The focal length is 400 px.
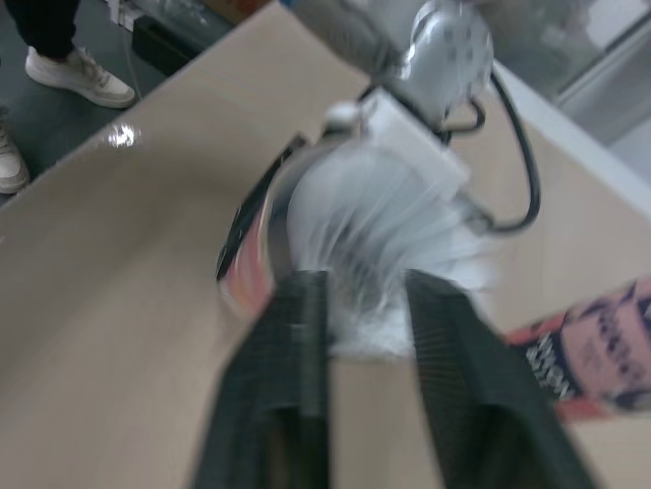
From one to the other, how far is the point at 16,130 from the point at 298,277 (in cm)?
114.7

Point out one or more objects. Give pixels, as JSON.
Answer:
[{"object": "shuttlecock", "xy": [365, 235]}]

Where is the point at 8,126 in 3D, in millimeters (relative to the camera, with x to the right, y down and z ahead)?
(-755, -281, 926)

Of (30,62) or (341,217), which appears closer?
(341,217)

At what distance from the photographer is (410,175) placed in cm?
13.9

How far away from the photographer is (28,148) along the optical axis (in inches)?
36.44

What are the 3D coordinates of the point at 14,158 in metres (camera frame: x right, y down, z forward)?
(-0.701, -0.195, 0.876)

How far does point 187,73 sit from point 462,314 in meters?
0.287

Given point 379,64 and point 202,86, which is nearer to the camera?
point 379,64

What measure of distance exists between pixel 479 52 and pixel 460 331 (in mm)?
199

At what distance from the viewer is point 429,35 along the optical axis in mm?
202

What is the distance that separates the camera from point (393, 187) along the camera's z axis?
0.441ft

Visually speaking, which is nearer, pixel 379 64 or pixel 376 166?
pixel 376 166

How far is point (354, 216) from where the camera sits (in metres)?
0.127

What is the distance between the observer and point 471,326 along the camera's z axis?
7.1 cm

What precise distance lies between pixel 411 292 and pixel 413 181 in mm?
58

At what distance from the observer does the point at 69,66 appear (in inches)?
38.67

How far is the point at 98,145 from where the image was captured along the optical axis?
0.760 feet
